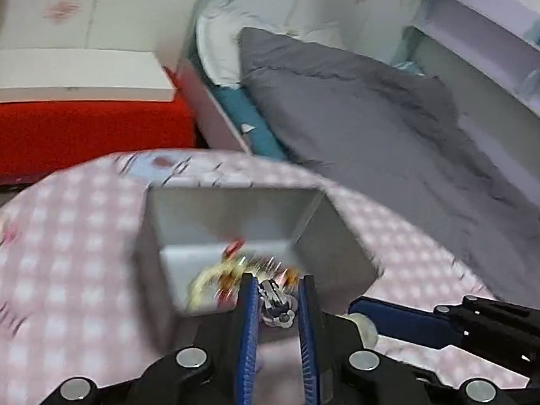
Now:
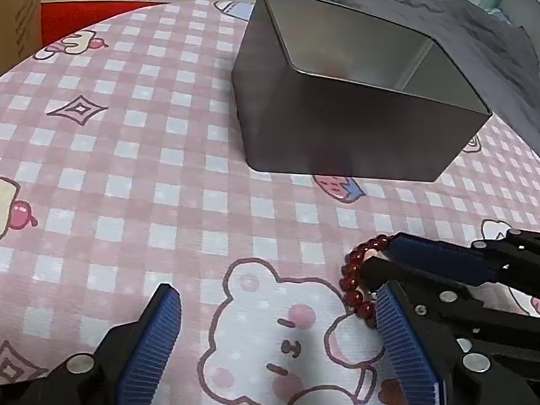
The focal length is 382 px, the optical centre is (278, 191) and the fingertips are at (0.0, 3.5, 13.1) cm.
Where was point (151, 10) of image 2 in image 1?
[55, 178]
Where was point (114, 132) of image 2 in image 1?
[41, 341]
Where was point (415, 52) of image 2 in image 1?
[305, 208]
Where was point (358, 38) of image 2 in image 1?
[245, 208]
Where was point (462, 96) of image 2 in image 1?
[349, 254]
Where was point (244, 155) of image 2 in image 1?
[155, 350]
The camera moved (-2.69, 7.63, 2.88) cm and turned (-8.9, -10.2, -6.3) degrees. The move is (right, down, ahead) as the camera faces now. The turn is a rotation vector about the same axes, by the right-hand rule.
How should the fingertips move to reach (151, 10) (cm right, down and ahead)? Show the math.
Same point in image 1: (55, 178)
Lens distortion: too large to triangulate
Depth by eye ≈ 27.5 cm
Right of the camera ≈ -10.4 cm
Down from the camera ≈ -14.9 cm
From the fingertips = (right, down, depth) − fingertips = (-10.4, -14.9, 27.5) − (0.0, 3.5, 13.1) = (-10.4, -18.4, 14.4) cm
Would the fingertips close on that exact spot? no
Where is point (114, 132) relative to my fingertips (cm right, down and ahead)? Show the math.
Same point in image 1: (41, 341)
Lens distortion: too large to triangulate
Depth by eye ≈ 18.8 cm
Right of the camera ≈ -8.7 cm
Down from the camera ≈ -3.2 cm
From the fingertips = (right, down, depth) − fingertips = (-8.7, -3.2, 18.8) − (0.0, 3.5, 13.1) = (-8.7, -6.7, 5.7) cm
Would the fingertips close on that exact spot? no
